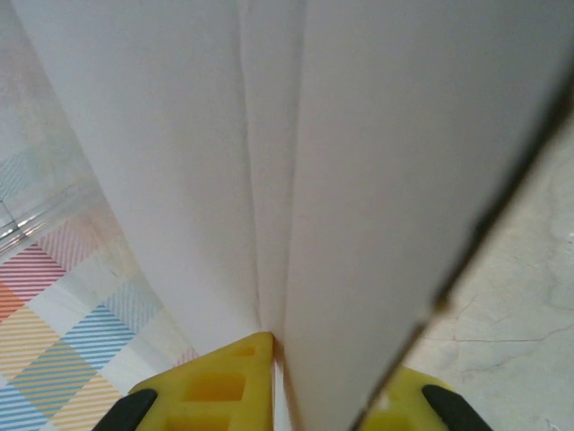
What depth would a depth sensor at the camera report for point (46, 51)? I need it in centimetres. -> 18.2 centimeters
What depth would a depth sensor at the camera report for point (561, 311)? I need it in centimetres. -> 10.4 centimeters
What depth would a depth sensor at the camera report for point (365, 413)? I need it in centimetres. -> 5.8 centimeters
